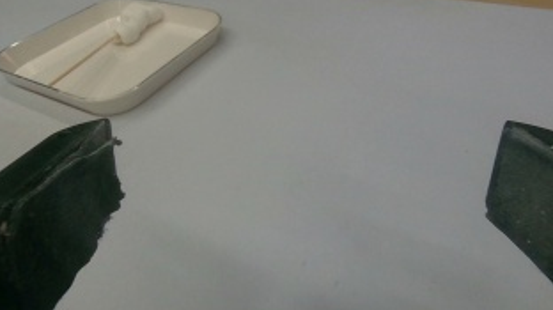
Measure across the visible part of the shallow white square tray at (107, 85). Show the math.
Real span ≈ 15.6 cm
Opposite edges: (39, 92), (205, 11)
Span in pixels = sqrt((205 - 39)^2 + (92 - 11)^2) = 185 px
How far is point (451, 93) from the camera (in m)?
0.260
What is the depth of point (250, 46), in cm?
33.1
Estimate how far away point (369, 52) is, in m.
0.311
